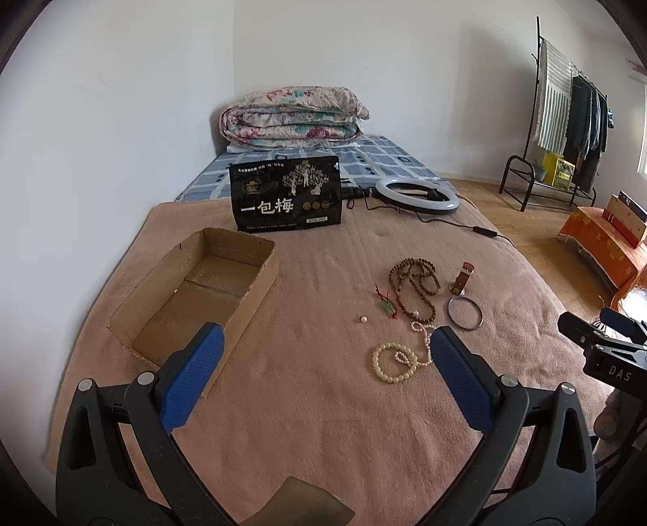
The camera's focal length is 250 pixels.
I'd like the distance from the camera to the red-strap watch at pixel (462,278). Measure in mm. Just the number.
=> 360
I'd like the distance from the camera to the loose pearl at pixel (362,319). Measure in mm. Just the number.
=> 348
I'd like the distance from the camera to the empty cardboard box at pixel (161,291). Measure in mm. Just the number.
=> 343
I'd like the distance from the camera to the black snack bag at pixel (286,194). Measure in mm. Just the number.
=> 514
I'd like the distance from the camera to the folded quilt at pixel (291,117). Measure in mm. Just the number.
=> 1080
